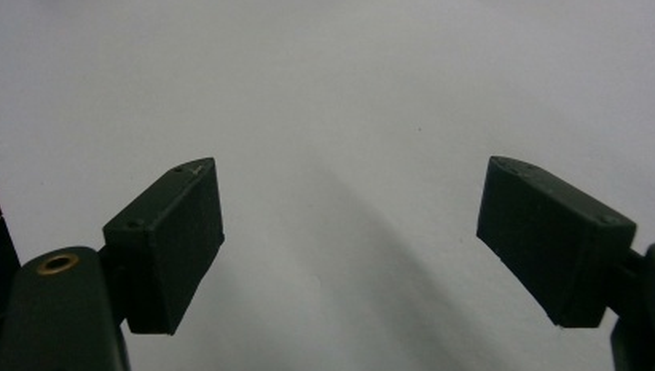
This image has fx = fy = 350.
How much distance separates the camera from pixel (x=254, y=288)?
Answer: About 145 millimeters from the camera.
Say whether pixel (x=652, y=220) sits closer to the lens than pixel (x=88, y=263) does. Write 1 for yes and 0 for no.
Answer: 0
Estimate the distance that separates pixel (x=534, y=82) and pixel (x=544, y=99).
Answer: Close to 12 millimeters.
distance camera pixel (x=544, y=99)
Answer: Its depth is about 174 millimeters.
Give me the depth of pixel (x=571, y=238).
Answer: Estimated at 73 millimeters.
